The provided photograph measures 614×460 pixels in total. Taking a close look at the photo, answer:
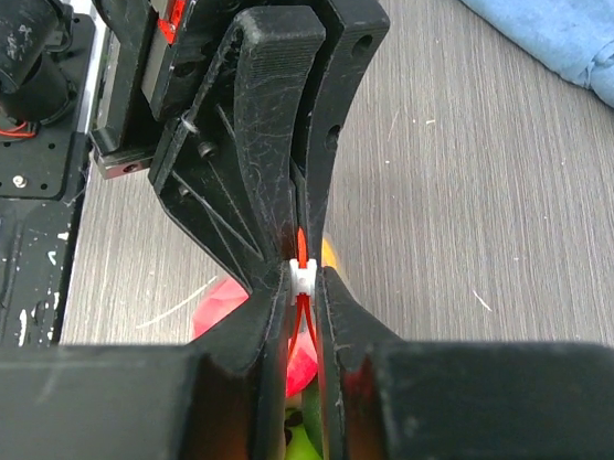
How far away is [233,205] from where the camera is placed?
163 mm

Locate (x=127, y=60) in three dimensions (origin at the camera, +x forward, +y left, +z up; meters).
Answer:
(0.127, 0.053, 0.050)

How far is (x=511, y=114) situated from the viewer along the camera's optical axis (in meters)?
0.455

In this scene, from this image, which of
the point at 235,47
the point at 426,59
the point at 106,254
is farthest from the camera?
the point at 426,59

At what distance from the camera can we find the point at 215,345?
0.080 metres

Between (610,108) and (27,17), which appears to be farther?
(610,108)

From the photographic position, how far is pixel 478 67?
1.532 feet

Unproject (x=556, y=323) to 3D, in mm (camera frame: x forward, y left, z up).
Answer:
(402, -233, -88)

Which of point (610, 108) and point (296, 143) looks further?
point (610, 108)

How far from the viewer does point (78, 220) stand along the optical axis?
399 millimetres

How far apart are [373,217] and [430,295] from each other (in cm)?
8.9

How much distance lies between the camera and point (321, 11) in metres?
0.119

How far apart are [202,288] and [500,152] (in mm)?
325

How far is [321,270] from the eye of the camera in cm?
13.7

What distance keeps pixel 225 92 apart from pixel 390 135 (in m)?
0.336

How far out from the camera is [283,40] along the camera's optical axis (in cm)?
10.4

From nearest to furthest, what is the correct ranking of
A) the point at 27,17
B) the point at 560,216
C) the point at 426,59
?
the point at 27,17
the point at 560,216
the point at 426,59

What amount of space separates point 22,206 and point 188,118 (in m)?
0.339

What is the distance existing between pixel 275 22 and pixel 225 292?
0.178m

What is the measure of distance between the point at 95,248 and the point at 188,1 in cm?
34.1

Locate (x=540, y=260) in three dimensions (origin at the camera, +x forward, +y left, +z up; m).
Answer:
(0.417, -0.226, -0.030)

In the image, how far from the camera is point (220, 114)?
0.132m

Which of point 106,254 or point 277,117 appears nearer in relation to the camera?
point 277,117
